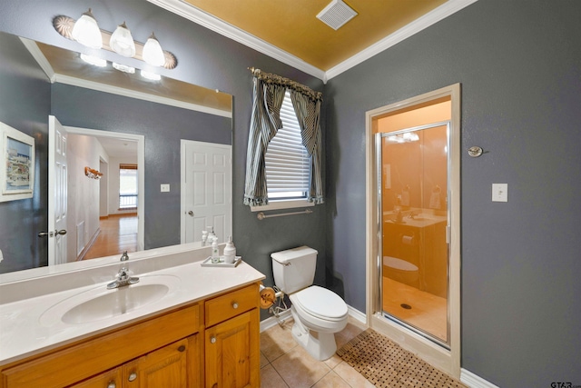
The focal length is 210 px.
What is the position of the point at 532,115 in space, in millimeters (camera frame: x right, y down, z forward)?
(1371, -442, 1205)

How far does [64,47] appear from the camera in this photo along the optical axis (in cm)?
115

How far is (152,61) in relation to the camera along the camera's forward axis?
4.41 feet

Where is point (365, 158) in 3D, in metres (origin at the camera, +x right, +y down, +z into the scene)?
(0.71, -0.34, 2.01)

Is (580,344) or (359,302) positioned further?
(359,302)

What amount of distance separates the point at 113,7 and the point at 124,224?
1.31 m

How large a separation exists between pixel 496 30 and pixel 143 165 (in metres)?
2.37

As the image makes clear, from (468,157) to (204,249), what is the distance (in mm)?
1946

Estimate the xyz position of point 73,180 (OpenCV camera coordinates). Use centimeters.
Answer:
(-123, -8, 121)

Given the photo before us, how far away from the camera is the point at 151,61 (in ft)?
4.40

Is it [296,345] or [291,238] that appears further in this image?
[291,238]

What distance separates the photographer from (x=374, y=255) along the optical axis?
2.01m

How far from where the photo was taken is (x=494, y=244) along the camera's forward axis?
1337 millimetres

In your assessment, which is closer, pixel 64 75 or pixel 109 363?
pixel 109 363

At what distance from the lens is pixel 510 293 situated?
1.28 metres

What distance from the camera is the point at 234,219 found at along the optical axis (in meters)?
1.78

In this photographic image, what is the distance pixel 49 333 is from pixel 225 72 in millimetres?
1785

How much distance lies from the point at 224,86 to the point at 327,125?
116 centimetres

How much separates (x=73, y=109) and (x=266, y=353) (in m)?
2.06

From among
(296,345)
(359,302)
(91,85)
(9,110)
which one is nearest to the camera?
(9,110)

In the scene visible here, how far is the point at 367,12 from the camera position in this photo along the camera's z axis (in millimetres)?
1562

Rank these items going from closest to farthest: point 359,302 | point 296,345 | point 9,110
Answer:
point 9,110
point 296,345
point 359,302

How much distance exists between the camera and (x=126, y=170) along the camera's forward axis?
1.33m
